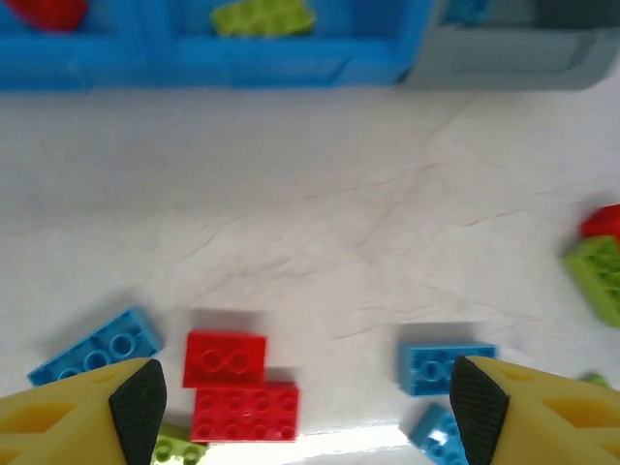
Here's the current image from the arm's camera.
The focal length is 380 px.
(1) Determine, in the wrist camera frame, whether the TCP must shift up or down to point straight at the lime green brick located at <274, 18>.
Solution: Up.
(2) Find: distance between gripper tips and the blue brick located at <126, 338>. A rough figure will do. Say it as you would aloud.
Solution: Seventeen centimetres.
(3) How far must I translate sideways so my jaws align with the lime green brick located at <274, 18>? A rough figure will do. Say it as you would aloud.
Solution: Left: two centimetres.
